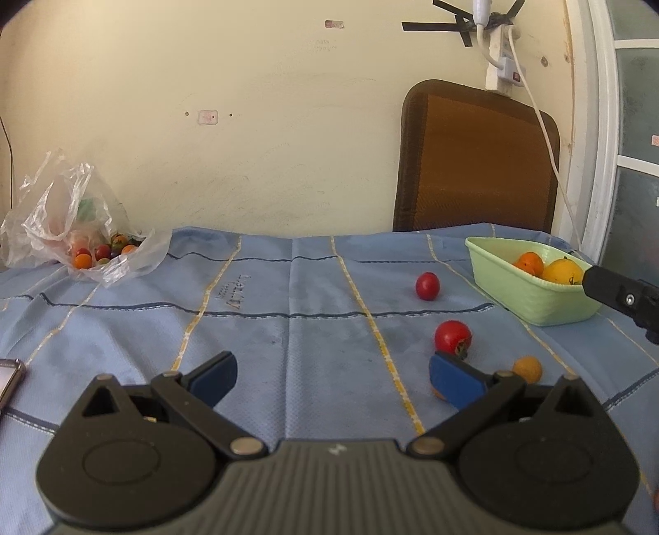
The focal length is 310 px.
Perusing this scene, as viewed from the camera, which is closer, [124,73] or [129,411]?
[129,411]

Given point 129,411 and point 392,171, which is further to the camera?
point 392,171

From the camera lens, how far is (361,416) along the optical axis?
0.171 meters

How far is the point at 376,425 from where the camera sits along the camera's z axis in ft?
0.540

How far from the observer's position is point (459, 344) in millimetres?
215

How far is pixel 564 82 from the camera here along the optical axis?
1.440 feet

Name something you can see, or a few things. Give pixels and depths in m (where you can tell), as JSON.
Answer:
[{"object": "white cable", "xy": [546, 137]}, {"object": "small orange fruit", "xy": [527, 369], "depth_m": 0.188}, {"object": "clear plastic bag", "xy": [82, 230]}, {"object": "bigger red tomato", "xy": [452, 337], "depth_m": 0.218}, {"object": "small red tomato", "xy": [427, 285], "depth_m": 0.313}, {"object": "green basket", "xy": [531, 302], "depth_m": 0.262}]

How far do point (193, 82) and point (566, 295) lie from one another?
0.591 metres

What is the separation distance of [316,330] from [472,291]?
0.655ft

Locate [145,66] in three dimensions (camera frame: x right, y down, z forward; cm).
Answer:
(-33.1, -37.4, 34.9)

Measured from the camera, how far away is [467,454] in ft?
0.177

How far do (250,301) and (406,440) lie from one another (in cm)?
20.2

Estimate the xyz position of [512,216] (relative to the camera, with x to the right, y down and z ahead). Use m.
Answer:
(0.352, -0.136, 0.538)

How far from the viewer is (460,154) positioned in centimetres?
47.2

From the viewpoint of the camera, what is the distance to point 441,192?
501mm

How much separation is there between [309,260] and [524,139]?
0.475 metres

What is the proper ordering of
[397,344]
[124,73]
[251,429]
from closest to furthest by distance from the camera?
[251,429], [397,344], [124,73]

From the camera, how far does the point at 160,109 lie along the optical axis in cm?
39.2
